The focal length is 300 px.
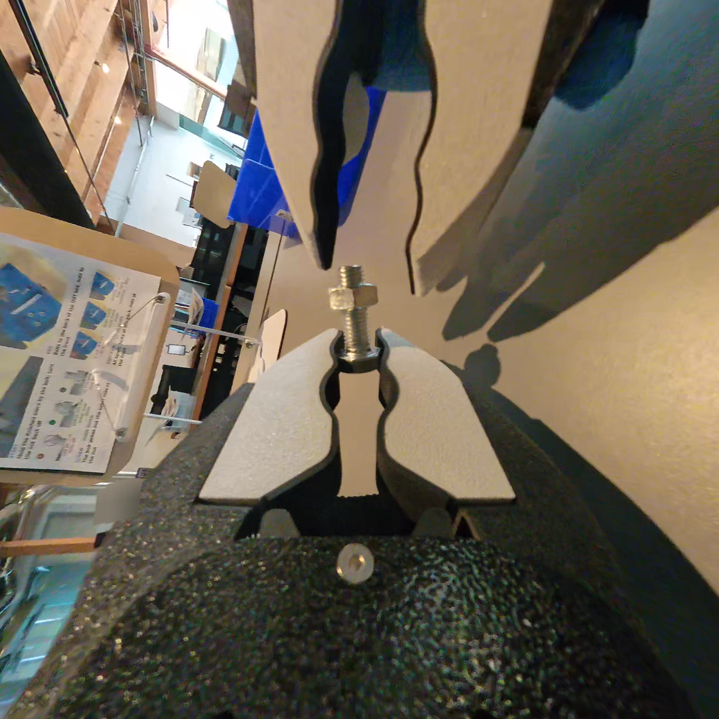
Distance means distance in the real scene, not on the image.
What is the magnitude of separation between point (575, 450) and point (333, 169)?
0.121 metres

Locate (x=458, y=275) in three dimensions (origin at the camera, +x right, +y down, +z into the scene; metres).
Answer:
(0.051, -0.043, 0.156)

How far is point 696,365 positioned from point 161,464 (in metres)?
0.133

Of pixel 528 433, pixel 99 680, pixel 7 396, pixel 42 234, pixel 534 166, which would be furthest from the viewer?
pixel 42 234

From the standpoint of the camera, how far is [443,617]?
0.043m

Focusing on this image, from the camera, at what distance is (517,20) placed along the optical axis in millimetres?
62

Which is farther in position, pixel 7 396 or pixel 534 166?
pixel 7 396

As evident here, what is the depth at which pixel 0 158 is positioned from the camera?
9.775ft

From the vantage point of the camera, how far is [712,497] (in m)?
0.069

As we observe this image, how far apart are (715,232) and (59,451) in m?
0.592

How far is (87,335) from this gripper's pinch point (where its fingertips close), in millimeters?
458

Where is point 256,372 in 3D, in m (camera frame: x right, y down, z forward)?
(-0.160, 0.020, 0.470)

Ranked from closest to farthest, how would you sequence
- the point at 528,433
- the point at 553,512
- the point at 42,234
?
the point at 553,512, the point at 528,433, the point at 42,234

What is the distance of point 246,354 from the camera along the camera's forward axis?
0.631 meters

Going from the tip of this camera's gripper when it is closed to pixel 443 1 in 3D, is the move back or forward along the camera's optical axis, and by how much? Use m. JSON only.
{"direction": "back", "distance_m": 0.078}

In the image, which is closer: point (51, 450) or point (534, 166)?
point (534, 166)

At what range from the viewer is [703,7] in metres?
0.093

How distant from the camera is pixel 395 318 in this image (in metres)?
0.197

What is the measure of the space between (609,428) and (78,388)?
21.57 inches

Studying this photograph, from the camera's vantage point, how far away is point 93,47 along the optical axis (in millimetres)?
4606

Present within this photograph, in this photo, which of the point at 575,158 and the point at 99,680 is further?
the point at 575,158

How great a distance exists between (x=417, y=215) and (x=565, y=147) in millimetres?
83

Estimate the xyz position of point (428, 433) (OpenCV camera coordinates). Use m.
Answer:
(0.018, 0.019, 0.077)

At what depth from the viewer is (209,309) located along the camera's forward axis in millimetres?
1846

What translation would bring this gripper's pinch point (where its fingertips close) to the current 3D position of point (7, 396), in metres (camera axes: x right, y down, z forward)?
(-0.436, 0.057, 0.231)

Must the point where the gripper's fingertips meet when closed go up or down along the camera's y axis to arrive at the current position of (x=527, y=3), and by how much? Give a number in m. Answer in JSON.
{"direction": "up", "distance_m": 0.060}

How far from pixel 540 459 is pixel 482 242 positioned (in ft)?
0.372
